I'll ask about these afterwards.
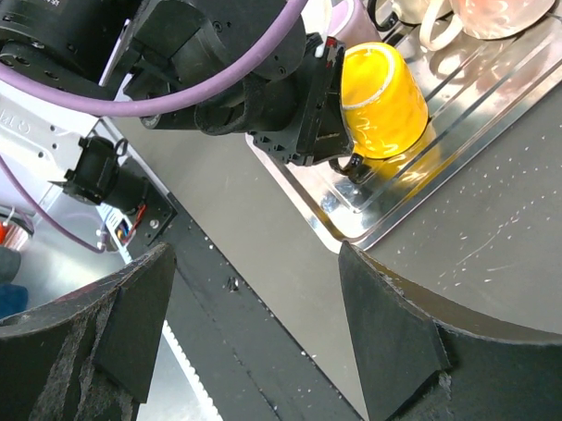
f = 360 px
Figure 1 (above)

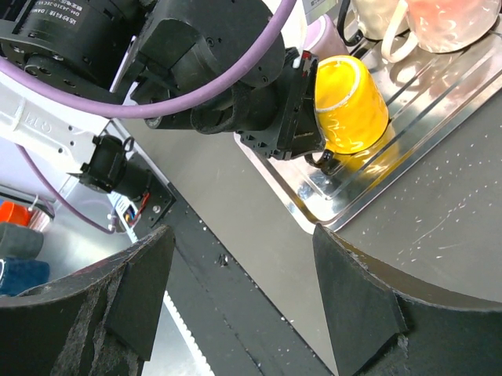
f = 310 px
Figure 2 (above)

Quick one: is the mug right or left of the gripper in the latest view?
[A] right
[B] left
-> A
